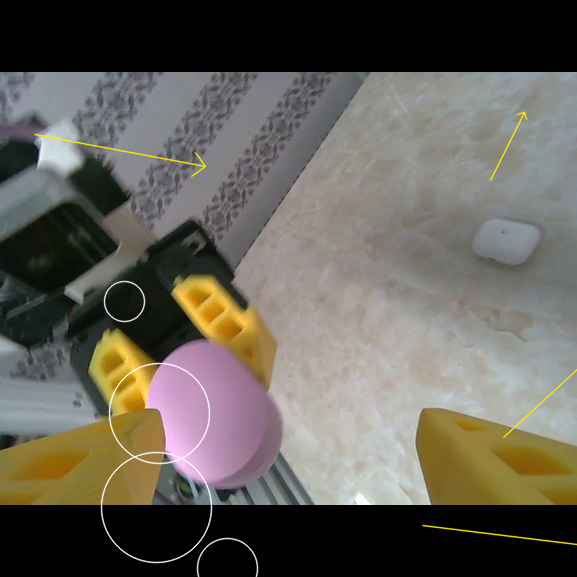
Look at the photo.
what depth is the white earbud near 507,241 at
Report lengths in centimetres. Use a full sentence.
From the lens, the white earbud near 507,241 is about 36 cm away.
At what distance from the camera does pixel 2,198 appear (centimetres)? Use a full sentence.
The depth of pixel 2,198 is 13 cm.
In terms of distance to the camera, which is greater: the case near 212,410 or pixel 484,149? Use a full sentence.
Of the pair the case near 212,410 and pixel 484,149, the one farther out is pixel 484,149.
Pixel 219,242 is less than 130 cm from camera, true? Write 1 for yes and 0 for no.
1
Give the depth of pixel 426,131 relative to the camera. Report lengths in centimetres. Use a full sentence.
Pixel 426,131 appears at a camera distance of 55 cm.
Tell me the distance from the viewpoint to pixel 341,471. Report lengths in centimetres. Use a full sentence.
Pixel 341,471 is at a depth of 39 cm.
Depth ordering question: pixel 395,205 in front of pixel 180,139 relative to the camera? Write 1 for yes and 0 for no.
1
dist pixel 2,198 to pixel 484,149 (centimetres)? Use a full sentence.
distance from pixel 2,198 to pixel 484,149 is roughly 51 cm
